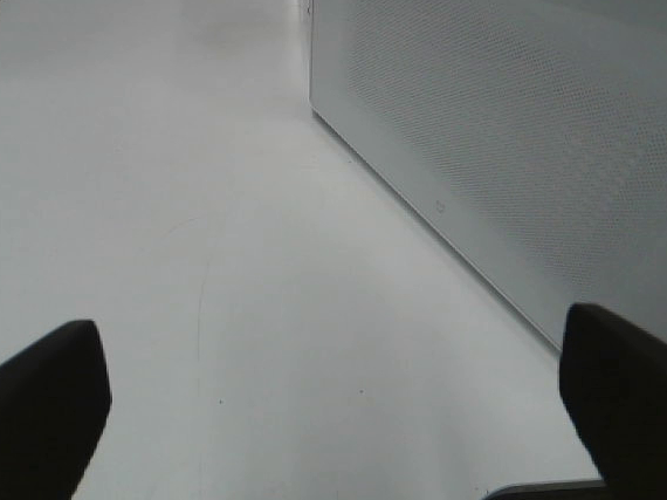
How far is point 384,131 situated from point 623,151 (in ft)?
0.663

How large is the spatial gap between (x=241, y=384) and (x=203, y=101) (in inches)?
11.51

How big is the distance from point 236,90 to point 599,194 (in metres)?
0.370

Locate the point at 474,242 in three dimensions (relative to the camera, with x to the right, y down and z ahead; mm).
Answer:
(103, -5, 422)

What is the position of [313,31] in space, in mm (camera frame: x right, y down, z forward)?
(-17, -181, 471)

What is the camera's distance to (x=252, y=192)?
48.0 centimetres

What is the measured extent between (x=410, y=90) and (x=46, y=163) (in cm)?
31.4

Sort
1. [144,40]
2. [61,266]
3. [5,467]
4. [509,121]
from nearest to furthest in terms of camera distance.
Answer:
[5,467], [509,121], [61,266], [144,40]

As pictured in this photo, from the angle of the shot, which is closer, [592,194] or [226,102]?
[592,194]

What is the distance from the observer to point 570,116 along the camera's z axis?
0.972 ft

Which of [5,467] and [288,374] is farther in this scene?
[288,374]

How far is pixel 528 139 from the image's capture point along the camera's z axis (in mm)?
327

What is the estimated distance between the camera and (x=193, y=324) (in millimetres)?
404

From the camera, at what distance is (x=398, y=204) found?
47.8 cm

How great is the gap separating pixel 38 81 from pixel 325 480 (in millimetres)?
460

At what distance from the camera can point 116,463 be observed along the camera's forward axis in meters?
0.348

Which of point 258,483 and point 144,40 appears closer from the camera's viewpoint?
point 258,483

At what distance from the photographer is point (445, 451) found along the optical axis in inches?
14.12

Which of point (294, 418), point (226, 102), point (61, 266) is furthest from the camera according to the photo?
point (226, 102)

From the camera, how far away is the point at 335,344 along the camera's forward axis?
39.9 cm

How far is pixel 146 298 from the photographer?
0.415 m

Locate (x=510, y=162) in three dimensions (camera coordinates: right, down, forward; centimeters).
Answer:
(10.7, -5.3, 34.7)

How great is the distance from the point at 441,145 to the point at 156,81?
314mm
